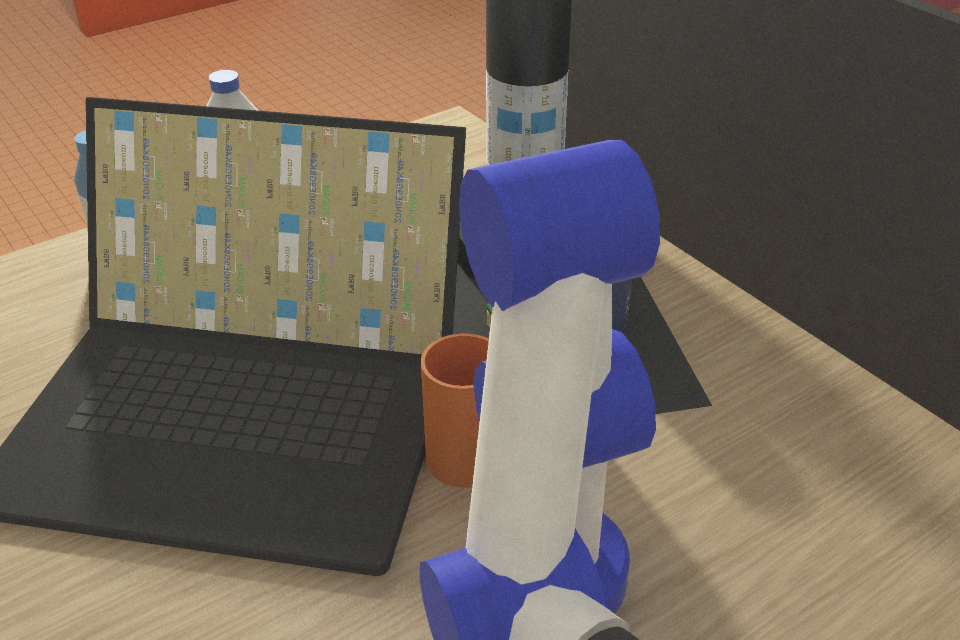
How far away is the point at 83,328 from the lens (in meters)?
1.039

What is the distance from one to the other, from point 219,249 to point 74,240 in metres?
0.272

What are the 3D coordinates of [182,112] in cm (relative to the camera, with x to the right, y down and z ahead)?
(-26.9, -18.7, 95.9)

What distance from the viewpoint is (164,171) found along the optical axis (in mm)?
974

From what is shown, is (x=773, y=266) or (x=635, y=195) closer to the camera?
(x=635, y=195)

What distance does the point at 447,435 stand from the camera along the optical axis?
0.837 meters

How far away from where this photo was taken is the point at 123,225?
992mm

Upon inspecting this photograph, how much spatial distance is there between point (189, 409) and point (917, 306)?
2.464 feet

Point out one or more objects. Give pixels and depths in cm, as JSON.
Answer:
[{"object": "laptop", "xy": [248, 335], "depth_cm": 99.6}]

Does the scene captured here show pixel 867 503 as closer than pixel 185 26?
Yes

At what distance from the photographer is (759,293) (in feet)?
4.338

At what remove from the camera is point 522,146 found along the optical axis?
114.7 cm

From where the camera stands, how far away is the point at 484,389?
63.2 centimetres

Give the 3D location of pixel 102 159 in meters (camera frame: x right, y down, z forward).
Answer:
(-0.349, -0.148, 0.981)

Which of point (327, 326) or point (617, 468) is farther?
point (327, 326)

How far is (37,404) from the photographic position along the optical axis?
93.4 cm

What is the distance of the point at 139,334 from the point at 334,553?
0.341m

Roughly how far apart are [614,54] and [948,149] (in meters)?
0.487
